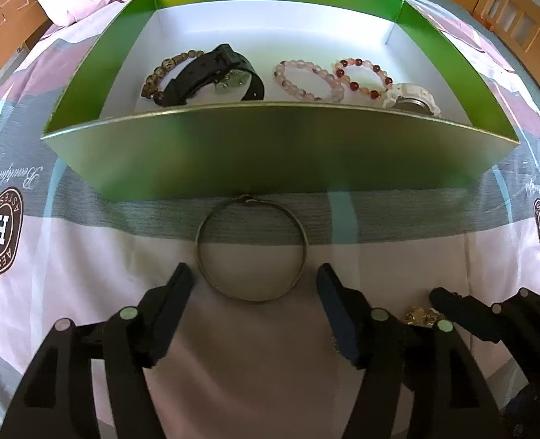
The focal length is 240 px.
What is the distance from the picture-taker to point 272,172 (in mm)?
114

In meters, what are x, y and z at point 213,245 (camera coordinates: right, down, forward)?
(-0.030, 0.014, 0.127)

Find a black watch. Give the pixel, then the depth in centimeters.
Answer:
(213,77), 9.4 centimeters

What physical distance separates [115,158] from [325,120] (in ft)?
0.288

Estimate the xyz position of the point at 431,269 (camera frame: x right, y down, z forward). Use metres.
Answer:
(0.109, 0.034, 0.133)

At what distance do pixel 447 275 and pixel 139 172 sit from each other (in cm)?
19.9

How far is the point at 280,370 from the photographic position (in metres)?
0.109

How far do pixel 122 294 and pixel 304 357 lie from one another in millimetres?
106

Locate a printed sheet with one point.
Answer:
(69,253)

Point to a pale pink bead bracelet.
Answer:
(308,81)

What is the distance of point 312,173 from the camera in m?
0.118

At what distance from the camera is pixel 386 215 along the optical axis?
0.465 ft

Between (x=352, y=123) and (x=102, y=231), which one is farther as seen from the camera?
(x=102, y=231)

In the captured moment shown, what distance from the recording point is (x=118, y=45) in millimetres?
109

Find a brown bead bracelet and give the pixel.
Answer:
[162,73]

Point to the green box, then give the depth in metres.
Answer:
[253,151], 0.096 metres

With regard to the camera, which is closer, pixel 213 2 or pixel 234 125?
pixel 234 125

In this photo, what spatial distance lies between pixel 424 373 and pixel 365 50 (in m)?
0.287

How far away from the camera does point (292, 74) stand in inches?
6.94

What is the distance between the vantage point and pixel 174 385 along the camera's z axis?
0.327 feet

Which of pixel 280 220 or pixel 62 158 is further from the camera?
pixel 280 220

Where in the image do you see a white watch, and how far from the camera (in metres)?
(410, 98), 0.136 metres

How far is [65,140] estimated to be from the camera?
0.219 feet
